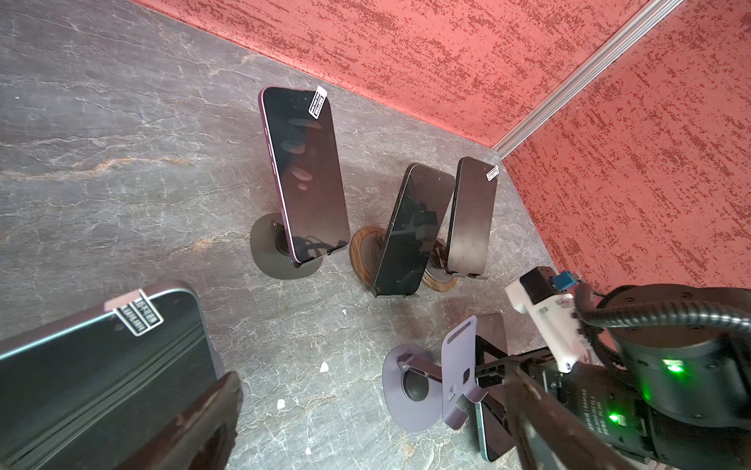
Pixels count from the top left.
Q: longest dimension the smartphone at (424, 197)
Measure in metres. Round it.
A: 0.14 meters
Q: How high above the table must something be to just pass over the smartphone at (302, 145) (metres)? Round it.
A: 0.13 meters
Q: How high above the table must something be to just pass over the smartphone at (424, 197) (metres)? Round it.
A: 0.13 meters
